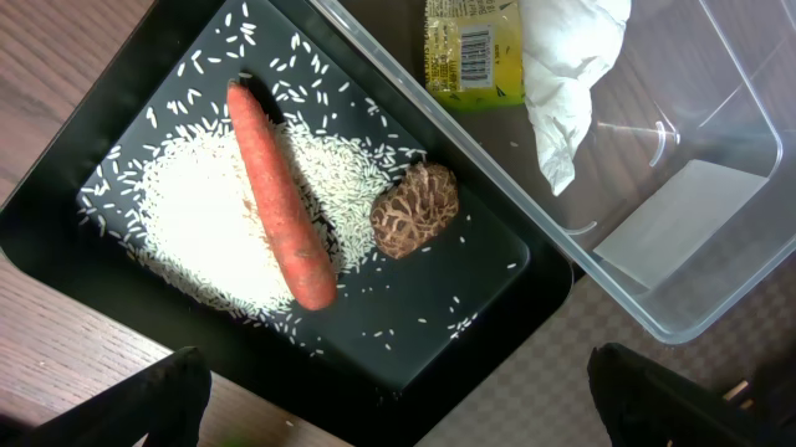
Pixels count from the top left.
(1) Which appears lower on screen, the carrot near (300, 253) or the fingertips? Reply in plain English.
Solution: In the picture, the fingertips appear lower than the carrot near (300, 253).
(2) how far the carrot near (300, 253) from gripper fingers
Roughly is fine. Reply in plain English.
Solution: Approximately 15 cm.
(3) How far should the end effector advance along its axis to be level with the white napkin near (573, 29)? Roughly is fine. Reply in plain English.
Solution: Approx. 17 cm.
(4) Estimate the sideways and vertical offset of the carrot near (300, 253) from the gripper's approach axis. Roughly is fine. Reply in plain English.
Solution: The in-plane displacement from the gripper axis to the carrot near (300, 253) amounts to 6 cm to the left and 4 cm down.
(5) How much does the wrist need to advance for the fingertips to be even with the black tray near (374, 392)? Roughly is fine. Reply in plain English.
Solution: 15 cm from the fingertips.
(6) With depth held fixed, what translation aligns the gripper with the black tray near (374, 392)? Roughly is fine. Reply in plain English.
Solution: Move 2 cm to the left and 18 cm down to align with the black tray near (374, 392).
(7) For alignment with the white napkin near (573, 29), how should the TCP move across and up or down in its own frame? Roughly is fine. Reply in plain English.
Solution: In the gripper frame, pointing the fingers straight at the white napkin near (573, 29) calls for a shift of 9 cm to the right and 7 cm up.
